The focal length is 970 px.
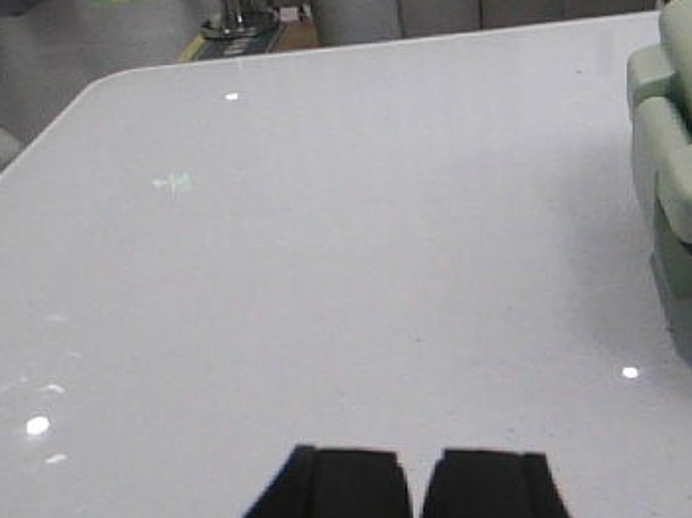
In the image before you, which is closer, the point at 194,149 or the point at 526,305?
the point at 526,305

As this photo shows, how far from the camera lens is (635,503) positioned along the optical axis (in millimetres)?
335

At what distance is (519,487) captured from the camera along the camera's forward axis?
0.346ft

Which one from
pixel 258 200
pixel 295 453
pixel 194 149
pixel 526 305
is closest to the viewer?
pixel 295 453

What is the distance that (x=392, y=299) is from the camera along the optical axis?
0.487 m

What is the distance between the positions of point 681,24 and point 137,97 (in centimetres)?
50.7

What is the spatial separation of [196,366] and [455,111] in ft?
1.107

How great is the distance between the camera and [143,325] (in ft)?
1.645

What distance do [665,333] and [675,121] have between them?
0.314 ft

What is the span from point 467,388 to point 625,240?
5.81 inches

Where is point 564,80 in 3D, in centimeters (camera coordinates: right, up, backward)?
(16.8, 13.8, -74.2)

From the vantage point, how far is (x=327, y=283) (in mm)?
512

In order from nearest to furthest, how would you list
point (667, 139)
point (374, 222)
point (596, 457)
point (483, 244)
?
1. point (596, 457)
2. point (667, 139)
3. point (483, 244)
4. point (374, 222)

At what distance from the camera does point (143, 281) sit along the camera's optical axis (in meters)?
0.546

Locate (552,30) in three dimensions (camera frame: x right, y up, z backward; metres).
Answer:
(0.184, 0.203, -0.860)

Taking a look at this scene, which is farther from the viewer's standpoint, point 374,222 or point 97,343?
point 374,222

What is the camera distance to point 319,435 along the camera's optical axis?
1.307 feet

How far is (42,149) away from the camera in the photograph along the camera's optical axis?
0.767m

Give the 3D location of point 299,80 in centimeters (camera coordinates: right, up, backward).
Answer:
(-3.9, 15.2, -84.1)

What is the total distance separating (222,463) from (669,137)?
0.236m

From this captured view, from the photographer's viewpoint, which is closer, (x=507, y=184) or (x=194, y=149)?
(x=507, y=184)

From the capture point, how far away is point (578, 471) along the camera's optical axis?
1.161ft

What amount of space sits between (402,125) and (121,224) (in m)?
0.213
